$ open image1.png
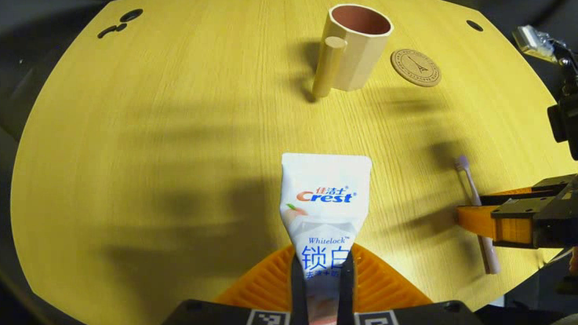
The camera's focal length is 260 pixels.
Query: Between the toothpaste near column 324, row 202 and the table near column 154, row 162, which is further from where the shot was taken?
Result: the table
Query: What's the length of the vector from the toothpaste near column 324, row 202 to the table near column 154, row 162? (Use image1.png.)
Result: 220 millimetres
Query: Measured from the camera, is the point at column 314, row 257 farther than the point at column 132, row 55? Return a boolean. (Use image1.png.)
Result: false
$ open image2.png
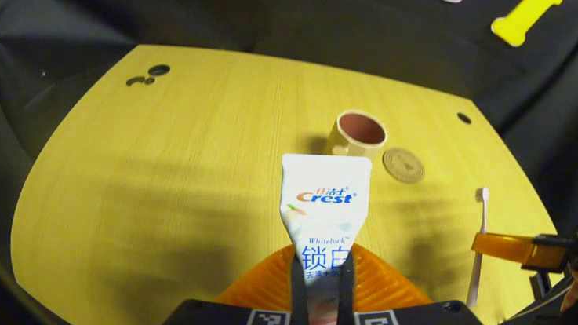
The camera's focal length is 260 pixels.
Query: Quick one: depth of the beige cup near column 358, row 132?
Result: 378 millimetres
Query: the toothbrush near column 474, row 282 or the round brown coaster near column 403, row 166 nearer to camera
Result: the toothbrush
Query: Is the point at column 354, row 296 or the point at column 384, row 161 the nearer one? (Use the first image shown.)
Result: the point at column 354, row 296
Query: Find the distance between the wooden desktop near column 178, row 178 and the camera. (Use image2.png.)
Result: 337 millimetres
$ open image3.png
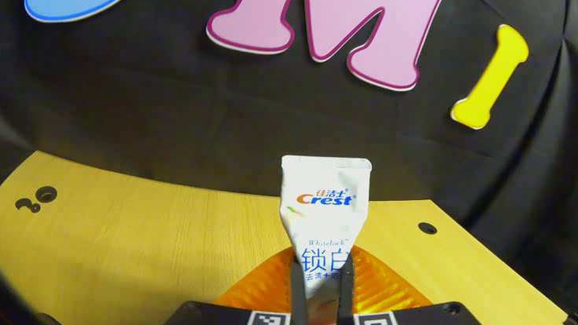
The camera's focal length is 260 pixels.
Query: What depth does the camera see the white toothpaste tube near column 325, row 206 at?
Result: 134 millimetres
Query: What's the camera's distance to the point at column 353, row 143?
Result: 458 millimetres
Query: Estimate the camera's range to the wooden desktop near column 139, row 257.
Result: 287 millimetres
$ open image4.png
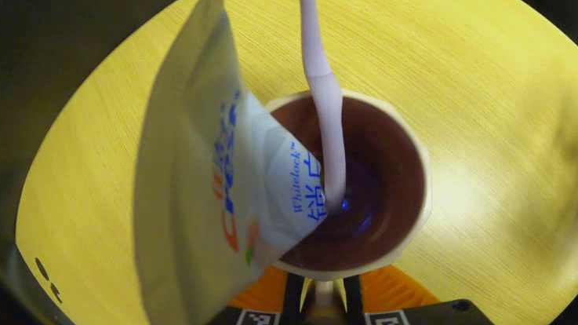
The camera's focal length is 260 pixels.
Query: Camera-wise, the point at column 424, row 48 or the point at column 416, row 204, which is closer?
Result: the point at column 416, row 204
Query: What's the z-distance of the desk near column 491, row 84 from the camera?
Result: 186 millimetres
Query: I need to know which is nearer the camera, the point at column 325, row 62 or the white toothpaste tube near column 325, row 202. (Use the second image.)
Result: the white toothpaste tube near column 325, row 202
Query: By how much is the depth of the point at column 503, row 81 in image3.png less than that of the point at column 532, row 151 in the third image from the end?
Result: 227 millimetres
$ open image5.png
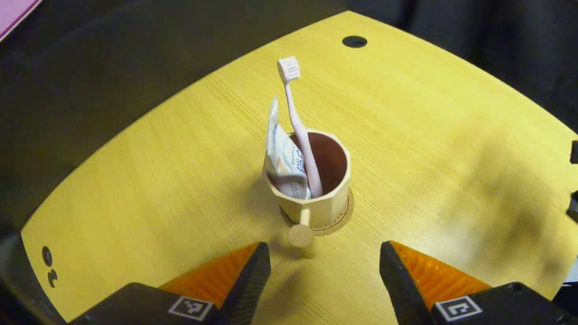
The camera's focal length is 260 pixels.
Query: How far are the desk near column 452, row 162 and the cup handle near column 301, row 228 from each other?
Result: 256 millimetres
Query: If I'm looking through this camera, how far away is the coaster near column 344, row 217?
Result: 291 millimetres
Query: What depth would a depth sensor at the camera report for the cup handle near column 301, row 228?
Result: 192 millimetres
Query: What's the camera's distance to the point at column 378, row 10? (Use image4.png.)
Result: 223 millimetres
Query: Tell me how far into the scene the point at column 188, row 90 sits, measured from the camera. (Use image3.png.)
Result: 333 millimetres
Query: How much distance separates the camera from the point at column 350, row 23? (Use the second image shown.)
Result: 489 millimetres
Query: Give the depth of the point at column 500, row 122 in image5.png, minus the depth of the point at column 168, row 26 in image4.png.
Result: 73 millimetres
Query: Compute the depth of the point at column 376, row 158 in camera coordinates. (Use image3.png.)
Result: 490 millimetres
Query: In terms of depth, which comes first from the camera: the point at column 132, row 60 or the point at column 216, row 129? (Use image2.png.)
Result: the point at column 216, row 129
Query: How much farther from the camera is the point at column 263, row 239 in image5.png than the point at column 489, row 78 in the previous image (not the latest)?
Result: 100 millimetres
